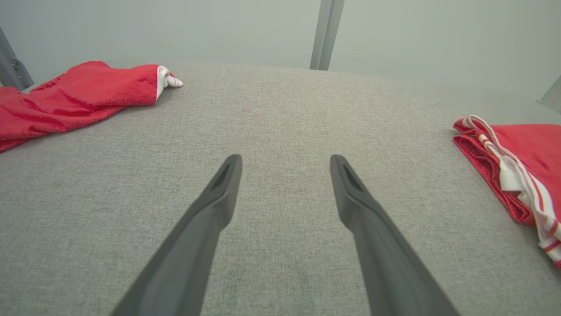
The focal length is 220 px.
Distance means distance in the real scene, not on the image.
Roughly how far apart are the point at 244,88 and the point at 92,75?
0.620 ft

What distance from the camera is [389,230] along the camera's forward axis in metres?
0.072

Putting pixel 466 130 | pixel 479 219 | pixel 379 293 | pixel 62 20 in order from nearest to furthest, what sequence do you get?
1. pixel 379 293
2. pixel 479 219
3. pixel 466 130
4. pixel 62 20

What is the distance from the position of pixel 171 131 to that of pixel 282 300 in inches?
7.63

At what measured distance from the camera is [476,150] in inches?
9.94

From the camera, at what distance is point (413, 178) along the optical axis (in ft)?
0.734

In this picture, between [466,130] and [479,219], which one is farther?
[466,130]

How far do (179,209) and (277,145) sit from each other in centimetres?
11.4

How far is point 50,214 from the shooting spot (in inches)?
6.35

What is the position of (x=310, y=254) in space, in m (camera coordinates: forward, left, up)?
(0.166, -0.022, -0.071)

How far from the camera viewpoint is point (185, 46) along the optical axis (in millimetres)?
624

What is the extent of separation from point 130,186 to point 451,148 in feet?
1.133

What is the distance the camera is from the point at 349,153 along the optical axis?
241 mm

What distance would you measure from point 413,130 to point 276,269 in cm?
24.5

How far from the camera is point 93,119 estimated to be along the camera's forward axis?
0.229 m

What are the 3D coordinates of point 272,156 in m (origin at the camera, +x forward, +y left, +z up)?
(0.227, 0.008, 0.002)

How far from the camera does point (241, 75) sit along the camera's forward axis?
36.1cm

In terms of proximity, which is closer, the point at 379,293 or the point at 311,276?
the point at 379,293

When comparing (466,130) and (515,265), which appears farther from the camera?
(466,130)

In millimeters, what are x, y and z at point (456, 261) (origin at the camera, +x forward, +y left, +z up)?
(171, -137, -80)

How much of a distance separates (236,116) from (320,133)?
102 mm

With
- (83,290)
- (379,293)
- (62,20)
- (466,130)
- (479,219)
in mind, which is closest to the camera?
(379,293)

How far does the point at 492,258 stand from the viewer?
0.574 ft
